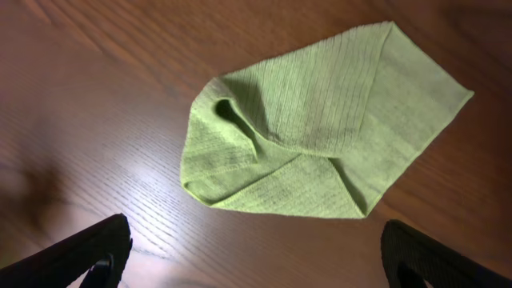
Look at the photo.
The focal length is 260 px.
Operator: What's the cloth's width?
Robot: I'd say 289 mm.
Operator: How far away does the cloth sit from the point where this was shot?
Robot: Approximately 310 mm.
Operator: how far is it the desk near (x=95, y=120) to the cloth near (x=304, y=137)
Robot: Looks like 256 mm.
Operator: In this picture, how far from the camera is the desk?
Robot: 318 mm from the camera.
